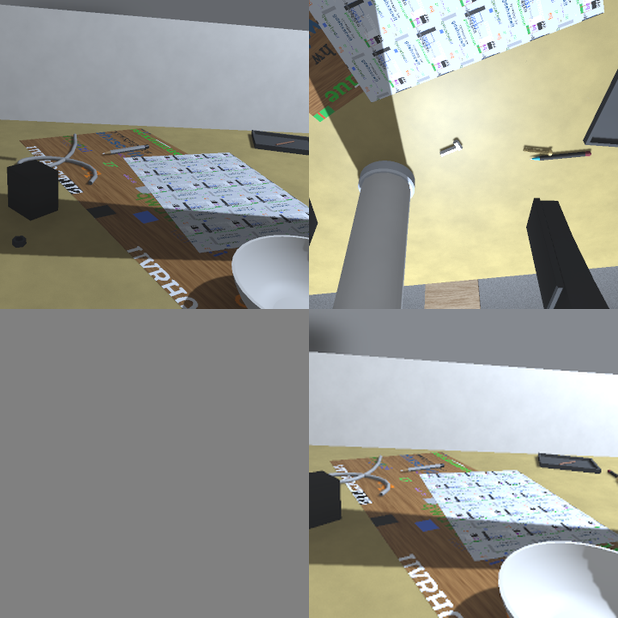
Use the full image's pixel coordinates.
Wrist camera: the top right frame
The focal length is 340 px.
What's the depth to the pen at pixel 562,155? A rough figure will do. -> 52 centimetres.
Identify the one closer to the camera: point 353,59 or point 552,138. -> Point 353,59.
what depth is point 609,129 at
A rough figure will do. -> 50 centimetres.
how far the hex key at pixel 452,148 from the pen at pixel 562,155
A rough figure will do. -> 17 centimetres.
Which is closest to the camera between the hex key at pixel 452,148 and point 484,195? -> The hex key at pixel 452,148.
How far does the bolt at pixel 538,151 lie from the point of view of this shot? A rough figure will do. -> 51 centimetres.
